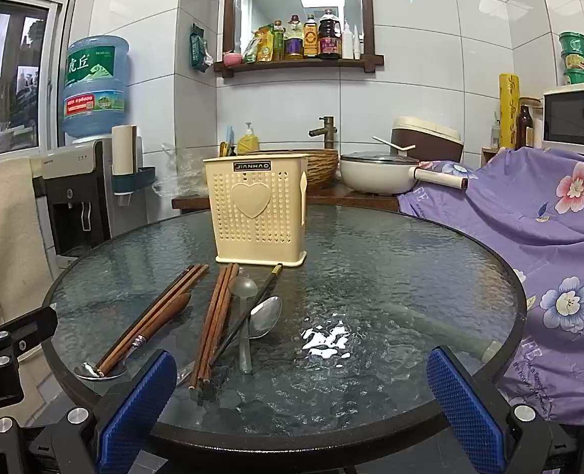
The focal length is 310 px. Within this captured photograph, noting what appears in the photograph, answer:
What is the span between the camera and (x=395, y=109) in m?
1.296

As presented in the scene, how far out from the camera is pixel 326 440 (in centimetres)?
16.4

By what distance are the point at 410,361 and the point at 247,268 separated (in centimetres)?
27.0

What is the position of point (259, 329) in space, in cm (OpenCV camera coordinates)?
(-3.0, 8.5, 27.8)

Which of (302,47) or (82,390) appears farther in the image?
(302,47)

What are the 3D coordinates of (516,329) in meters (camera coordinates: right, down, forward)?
(0.237, 0.093, 0.256)

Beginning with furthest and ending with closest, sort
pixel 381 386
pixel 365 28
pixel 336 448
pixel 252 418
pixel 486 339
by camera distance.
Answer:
pixel 365 28 → pixel 486 339 → pixel 381 386 → pixel 252 418 → pixel 336 448

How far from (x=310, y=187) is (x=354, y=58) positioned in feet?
2.140

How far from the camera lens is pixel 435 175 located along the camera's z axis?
2.949ft

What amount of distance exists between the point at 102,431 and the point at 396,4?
168.1 cm

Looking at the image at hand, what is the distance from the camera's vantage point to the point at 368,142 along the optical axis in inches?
53.58

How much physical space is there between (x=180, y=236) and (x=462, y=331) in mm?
545

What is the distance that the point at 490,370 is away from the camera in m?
0.207

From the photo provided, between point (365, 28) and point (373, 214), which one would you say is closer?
point (373, 214)

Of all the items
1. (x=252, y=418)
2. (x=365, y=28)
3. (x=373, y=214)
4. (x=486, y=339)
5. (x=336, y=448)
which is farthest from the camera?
(x=365, y=28)

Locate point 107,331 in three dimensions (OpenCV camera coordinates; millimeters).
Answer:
(-201, 98, 284)

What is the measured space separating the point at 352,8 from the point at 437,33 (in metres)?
0.420

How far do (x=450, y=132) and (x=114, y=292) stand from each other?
4.115 feet

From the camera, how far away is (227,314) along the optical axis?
309 millimetres

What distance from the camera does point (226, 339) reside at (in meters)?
0.256

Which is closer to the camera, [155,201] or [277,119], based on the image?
[155,201]

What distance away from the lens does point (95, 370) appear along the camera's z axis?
0.695ft

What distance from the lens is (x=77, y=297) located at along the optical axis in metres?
0.358
